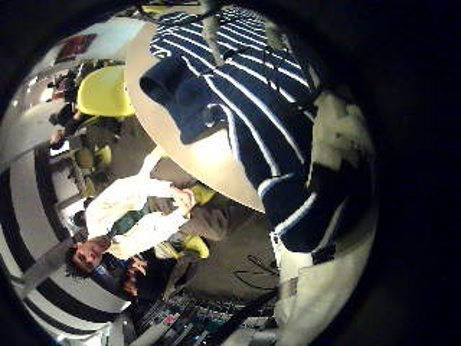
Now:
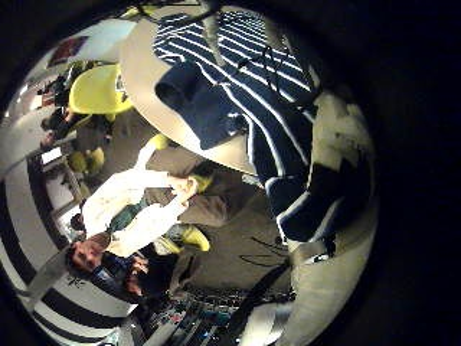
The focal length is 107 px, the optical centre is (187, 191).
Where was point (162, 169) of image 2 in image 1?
[165, 179]
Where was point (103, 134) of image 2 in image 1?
[111, 133]
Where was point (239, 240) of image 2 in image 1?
[239, 250]
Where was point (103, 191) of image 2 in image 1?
[106, 195]
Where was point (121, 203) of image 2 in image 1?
[124, 209]
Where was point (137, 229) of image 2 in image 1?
[138, 235]
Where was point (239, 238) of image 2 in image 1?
[239, 249]
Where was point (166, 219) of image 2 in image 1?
[167, 228]
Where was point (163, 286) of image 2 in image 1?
[159, 288]
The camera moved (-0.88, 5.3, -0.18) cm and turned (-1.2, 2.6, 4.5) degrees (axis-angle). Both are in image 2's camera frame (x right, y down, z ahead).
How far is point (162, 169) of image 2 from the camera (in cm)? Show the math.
Same point in image 1: (165, 179)
Lens distortion: small
With the camera's turn undone = (165, 179) rotated by (1.2, -2.6, -4.5) degrees = (159, 179)
Disparity in y = 179 - 169 = 10 px
Pixels from centre = 179 - 191 = -12 px
Depth = (focal length × move down - pixels from centre × move ahead) / disparity = (107 × 5.3 - (-12) × (-0.18)) / 10 = (567.1 - 2.16) / 10 = 564.94 / 10 = 56.5 cm
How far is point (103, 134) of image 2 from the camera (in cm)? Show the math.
Same point in image 1: (111, 133)
Lens distortion: too large to triangulate
Depth ≈ 138.8 cm
